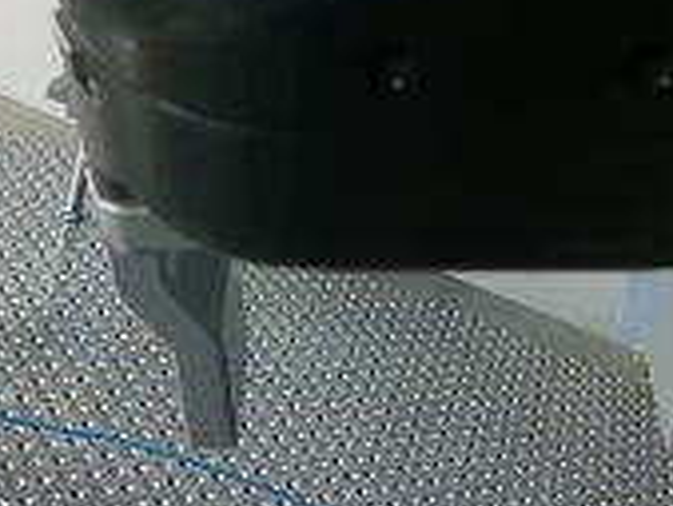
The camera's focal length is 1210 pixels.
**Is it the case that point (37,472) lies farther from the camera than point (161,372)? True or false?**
False.

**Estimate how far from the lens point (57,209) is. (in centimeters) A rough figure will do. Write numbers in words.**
Ninety centimetres.

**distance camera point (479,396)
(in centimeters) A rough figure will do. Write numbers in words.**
Eighty-six centimetres.

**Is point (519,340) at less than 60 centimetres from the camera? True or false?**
False.

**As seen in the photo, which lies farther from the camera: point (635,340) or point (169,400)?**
Point (635,340).

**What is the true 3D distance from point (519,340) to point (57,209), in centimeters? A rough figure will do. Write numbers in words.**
Thirty-seven centimetres.

